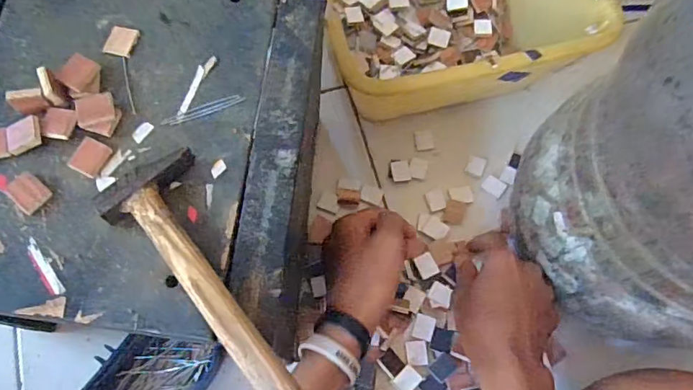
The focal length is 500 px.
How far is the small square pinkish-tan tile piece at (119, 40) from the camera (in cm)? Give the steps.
Endpoints: (128, 27), (115, 57)
True span ≈ 2.3 cm
Apparent span = √((128 - 115)² + (57 - 27)²) = 33 px
Distance = focal length × true span / apparent span = 500 × 2.3 / 33 = 34.8 cm
